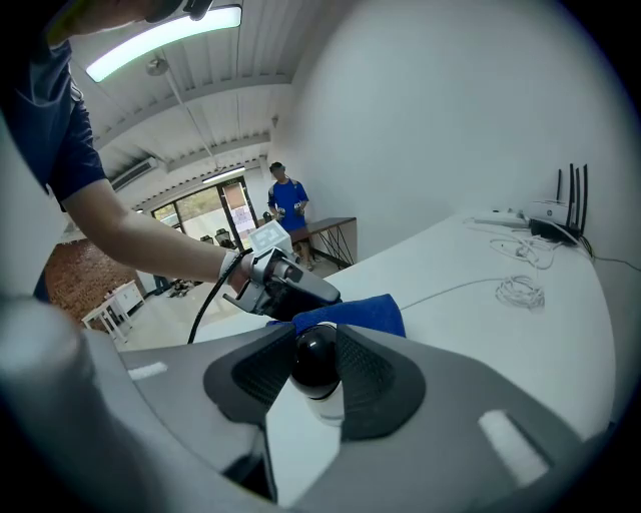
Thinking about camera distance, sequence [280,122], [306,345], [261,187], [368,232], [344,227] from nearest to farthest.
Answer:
[306,345] < [368,232] < [344,227] < [280,122] < [261,187]

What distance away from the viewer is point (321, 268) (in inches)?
90.79

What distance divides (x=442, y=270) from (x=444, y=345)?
20.6 cm

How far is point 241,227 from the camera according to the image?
14.045 feet

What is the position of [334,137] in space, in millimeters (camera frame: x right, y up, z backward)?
(133, 1112, -1256)

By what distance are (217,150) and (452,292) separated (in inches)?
157.46

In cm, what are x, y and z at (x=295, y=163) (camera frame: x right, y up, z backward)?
(-39.2, 142.5, -221.1)

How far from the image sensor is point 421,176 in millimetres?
748

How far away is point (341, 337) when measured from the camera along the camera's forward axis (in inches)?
3.96

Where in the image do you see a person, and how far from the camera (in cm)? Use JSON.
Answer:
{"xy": [286, 203], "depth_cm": 197.2}

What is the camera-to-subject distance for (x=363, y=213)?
4.410ft

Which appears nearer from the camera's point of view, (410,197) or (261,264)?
(261,264)

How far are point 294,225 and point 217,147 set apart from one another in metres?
2.63

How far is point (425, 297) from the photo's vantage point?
0.808ft

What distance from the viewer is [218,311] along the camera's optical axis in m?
1.90

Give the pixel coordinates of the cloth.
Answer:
[354, 313]

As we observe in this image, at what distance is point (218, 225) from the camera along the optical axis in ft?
13.50

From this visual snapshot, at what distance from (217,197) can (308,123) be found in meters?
3.83

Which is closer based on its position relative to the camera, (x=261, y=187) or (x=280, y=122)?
(x=280, y=122)
